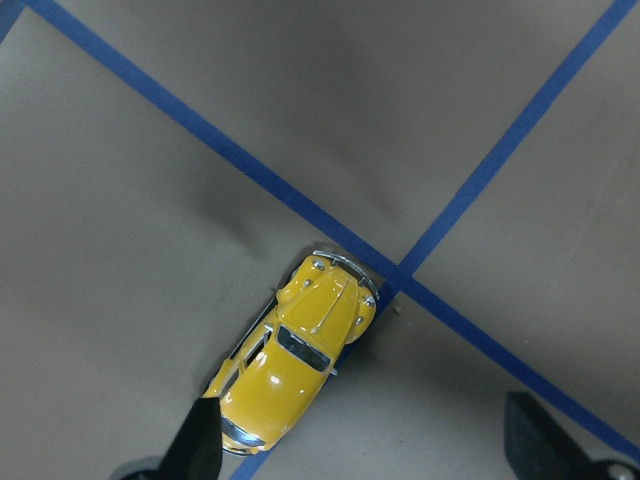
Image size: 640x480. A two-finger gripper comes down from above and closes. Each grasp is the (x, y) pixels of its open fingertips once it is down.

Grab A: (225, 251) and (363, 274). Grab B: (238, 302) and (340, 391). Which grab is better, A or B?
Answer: B

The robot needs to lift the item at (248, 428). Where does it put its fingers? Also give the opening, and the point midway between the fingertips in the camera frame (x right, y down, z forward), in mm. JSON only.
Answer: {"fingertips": [[240, 309], [335, 384]], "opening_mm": 61, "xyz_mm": [-17, 52, 230]}

